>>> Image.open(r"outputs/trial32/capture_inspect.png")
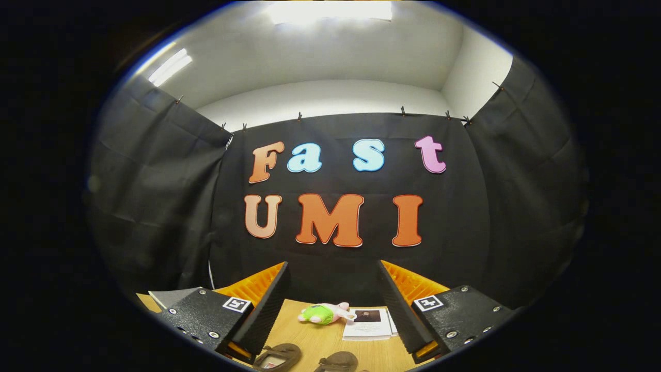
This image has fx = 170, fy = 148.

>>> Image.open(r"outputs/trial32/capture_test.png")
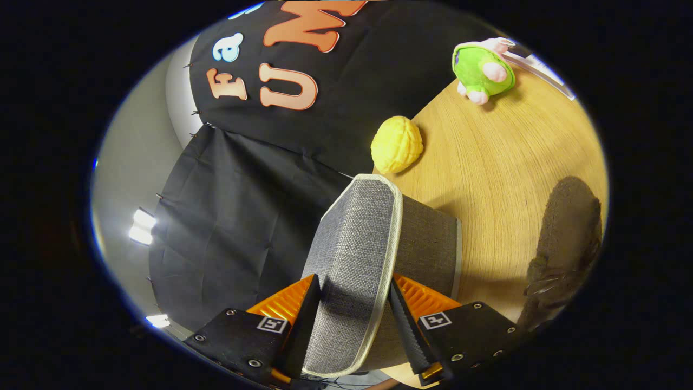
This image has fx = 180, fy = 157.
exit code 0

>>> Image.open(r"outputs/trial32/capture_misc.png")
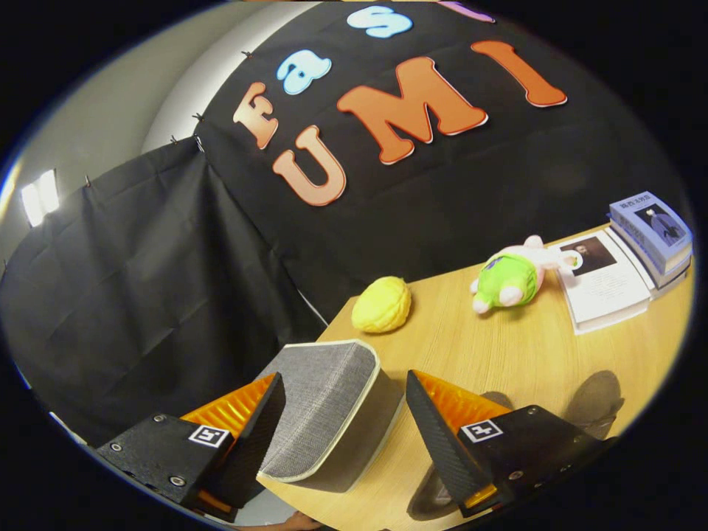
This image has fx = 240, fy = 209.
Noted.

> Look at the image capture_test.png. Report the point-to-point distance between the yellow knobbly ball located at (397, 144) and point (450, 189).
7.3 inches
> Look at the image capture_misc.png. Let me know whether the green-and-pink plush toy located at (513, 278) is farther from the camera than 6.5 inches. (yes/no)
Yes
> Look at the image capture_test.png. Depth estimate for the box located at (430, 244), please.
7.8 inches
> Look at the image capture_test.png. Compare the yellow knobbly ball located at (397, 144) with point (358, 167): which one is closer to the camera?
The yellow knobbly ball located at (397, 144)
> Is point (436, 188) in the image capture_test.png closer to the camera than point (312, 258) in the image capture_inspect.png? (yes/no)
Yes
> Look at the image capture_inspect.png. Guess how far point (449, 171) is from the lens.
34.4 inches
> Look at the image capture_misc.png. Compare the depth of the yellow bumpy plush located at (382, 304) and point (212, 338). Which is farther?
Point (212, 338)
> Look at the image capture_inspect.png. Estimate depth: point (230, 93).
80.9 inches
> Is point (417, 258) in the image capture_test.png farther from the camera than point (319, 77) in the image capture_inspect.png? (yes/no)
No
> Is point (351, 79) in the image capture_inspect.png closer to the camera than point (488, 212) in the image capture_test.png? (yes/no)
No
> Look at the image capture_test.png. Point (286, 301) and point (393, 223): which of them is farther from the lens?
Point (393, 223)
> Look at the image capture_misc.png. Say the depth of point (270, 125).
30.9 inches
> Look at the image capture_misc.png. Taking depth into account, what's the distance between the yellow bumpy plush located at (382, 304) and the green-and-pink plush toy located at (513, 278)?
12.4 inches
